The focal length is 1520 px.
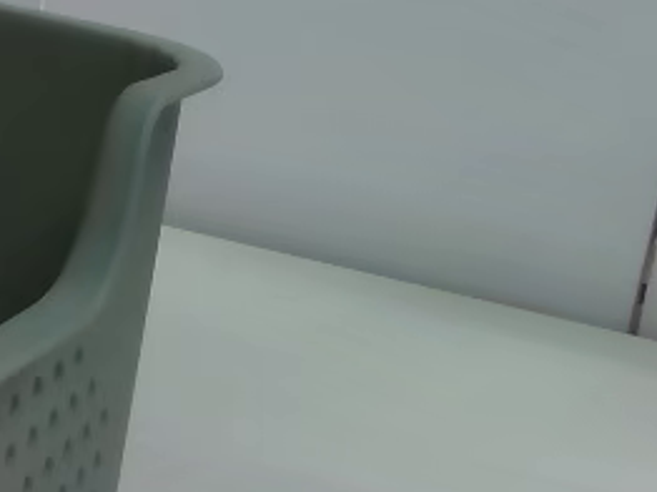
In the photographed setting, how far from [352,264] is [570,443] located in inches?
9.97

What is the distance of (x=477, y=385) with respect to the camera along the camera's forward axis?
72.9cm

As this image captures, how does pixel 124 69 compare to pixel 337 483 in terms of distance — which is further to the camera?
pixel 337 483

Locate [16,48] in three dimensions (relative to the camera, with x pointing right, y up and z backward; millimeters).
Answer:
(-75, 48, -367)

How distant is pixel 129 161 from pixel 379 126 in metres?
0.601

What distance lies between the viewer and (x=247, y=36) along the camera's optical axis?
0.889 metres

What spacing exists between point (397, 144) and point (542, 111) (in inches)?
3.34

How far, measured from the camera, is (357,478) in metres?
0.604

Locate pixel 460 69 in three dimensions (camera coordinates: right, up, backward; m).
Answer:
(0.074, 0.099, -0.859)

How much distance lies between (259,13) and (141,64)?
21.26 inches

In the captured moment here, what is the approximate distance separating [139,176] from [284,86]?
0.607m

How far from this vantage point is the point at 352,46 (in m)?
0.873

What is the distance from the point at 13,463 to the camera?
27.5 cm

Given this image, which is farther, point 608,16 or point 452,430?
point 608,16

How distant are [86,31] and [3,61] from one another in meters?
0.024

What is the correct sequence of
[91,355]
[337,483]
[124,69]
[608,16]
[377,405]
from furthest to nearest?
[608,16], [377,405], [337,483], [124,69], [91,355]

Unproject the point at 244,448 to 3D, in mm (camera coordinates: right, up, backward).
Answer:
(-34, -82, -613)

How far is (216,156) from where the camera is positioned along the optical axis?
0.909 metres

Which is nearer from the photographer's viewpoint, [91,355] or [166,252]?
[91,355]

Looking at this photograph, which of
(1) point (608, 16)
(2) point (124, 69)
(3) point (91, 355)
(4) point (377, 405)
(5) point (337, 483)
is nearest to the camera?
(3) point (91, 355)

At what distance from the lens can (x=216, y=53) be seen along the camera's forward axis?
0.896 m

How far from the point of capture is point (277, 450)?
616mm

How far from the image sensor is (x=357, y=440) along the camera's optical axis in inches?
25.22
